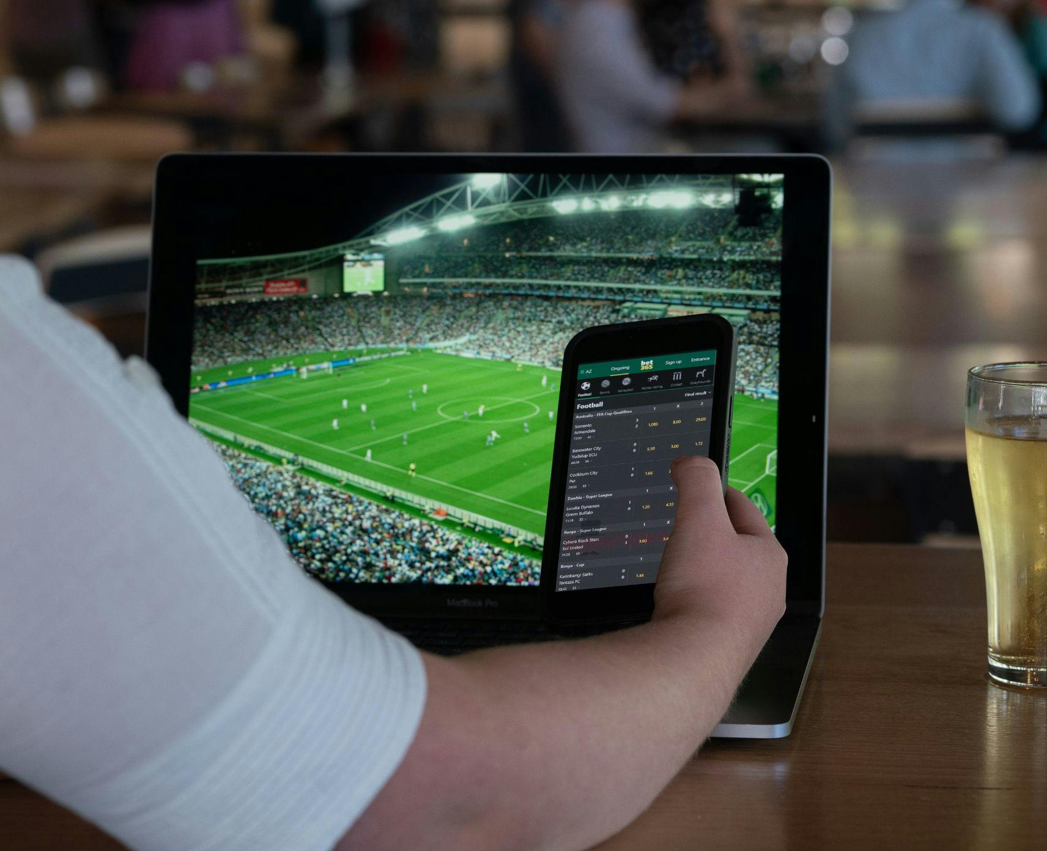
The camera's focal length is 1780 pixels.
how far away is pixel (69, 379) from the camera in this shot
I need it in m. Somewhere near 0.598 m.
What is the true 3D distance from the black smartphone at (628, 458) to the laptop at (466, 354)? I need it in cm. That's roughly 12.3 cm.
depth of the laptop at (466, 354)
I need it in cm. Roughly 90.7 cm from the viewpoint.
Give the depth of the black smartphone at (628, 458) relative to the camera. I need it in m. 0.827 m.
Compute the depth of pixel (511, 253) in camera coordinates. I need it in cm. Close to 91.5 cm.
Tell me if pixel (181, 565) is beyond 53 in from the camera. Nope.
